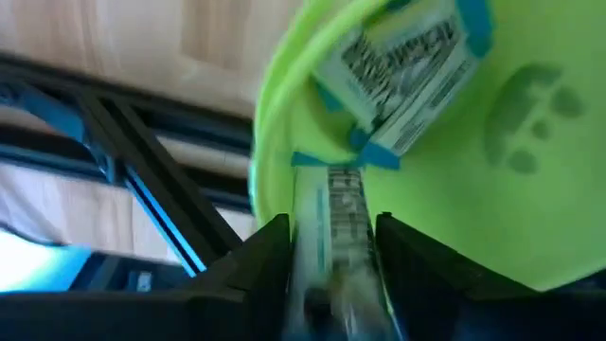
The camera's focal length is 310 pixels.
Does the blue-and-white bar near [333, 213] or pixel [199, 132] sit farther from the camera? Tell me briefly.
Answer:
Looks like pixel [199, 132].
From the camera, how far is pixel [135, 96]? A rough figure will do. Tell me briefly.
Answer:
Estimated at 7 inches.
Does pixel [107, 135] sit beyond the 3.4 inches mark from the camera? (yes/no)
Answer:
yes
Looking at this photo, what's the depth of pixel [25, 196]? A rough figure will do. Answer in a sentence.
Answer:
It's 10 inches away.
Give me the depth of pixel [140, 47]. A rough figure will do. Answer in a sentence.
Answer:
The depth is 7 inches.
